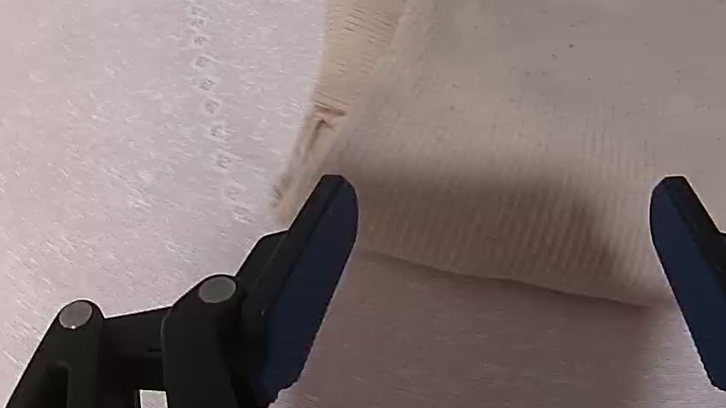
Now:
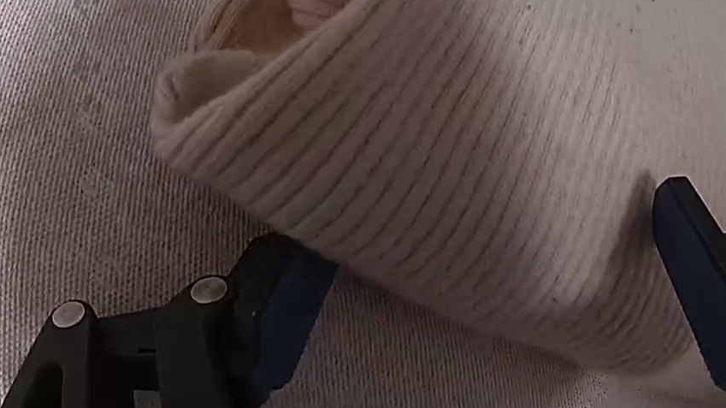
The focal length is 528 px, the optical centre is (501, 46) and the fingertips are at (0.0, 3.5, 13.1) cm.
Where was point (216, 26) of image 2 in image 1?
[297, 154]
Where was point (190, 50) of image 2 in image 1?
[286, 170]
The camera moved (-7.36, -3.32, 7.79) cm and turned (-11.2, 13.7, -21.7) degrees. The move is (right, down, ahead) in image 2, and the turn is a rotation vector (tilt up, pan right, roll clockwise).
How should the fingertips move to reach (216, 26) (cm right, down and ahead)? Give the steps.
In image 1: (297, 154)
Lens distortion: noticeable, but triangulation still works here
Without the rotation = (297, 154) rotated by (11.2, -13.7, 21.7) degrees = (128, -61)
Shift in x = 128 - 216 = -88 px
Pixels from centre = 128 - 501 = -373 px
Depth = (focal length × move right - pixels from centre × move ahead) / shift = (528 × (-7.36) - (-373) × 7.79) / (-88) = (-3886.08 - (-2905.67)) / (-88) = -980.41 / (-88) = 11.1 cm
Right of the camera ≈ -6.7 cm
Down from the camera ≈ -0.5 cm
Offset = (right, down, depth) - fingertips = (-6.7, -0.5, 11.1) - (0.0, 3.5, 13.1) = (-6.7, -4.0, -2.0) cm
Between the fingers? no
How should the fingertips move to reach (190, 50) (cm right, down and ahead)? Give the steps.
In image 1: (286, 170)
Lens distortion: noticeable, but triangulation still works here
Without the rotation = (286, 170) rotated by (11.2, -13.7, 21.7) degrees = (110, -48)
Shift in y = -48 - 50 = -98 px
Pixels from centre = -48 - 46 = -94 px
Depth = (focal length × move down - pixels from centre × move ahead) / shift = (528 × (-3.32) - (-94) × 7.79) / (-98) = (-1752.96 - (-732.26)) / (-98) = -1020.7 / (-98) = 10.4 cm
Right of the camera ≈ -7.0 cm
Down from the camera ≈ 0.1 cm
Offset = (right, down, depth) - fingertips = (-7.0, 0.1, 10.4) - (0.0, 3.5, 13.1) = (-7.0, -3.4, -2.7) cm
Between the fingers? no
